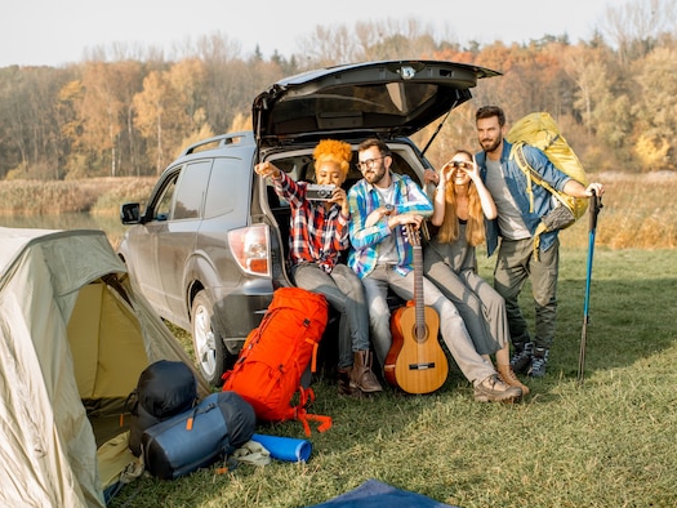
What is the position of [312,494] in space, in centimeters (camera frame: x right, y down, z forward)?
(-12, 109, 322)

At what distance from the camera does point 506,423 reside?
4.06 metres

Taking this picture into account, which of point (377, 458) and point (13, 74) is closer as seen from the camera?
point (377, 458)

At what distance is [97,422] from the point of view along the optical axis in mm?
4473

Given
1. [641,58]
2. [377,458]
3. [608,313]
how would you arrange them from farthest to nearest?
[641,58] → [608,313] → [377,458]

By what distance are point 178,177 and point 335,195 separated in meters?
1.85

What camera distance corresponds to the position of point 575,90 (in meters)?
54.3

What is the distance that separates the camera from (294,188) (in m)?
4.84

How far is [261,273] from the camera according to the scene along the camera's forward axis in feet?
15.3

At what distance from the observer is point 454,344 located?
4.65m

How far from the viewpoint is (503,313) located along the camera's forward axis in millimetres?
4825

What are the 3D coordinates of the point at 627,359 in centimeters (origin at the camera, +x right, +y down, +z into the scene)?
(227, 83, 555)

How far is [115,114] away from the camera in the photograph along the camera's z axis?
57100mm

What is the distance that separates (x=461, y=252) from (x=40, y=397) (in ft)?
10.1

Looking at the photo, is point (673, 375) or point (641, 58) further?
point (641, 58)

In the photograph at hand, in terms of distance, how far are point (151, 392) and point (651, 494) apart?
241cm

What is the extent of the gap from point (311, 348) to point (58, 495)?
1.79 metres

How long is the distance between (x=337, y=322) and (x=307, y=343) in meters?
0.46

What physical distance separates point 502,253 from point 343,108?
1.64 metres

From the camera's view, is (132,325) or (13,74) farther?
(13,74)

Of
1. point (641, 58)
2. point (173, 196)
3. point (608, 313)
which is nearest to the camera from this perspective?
point (173, 196)

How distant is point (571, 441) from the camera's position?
3.73m

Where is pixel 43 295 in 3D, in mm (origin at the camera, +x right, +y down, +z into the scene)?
(-1401, 199, 3348)
